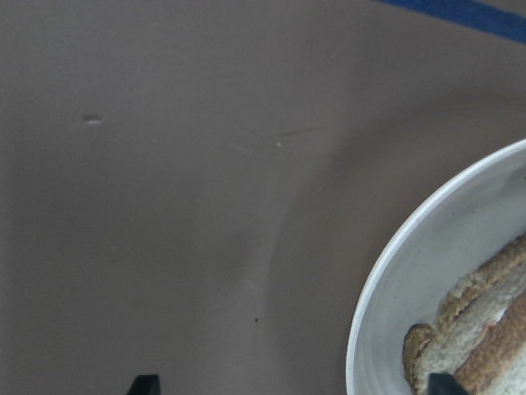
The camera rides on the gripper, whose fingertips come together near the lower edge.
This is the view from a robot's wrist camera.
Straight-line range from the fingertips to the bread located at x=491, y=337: 91 mm.
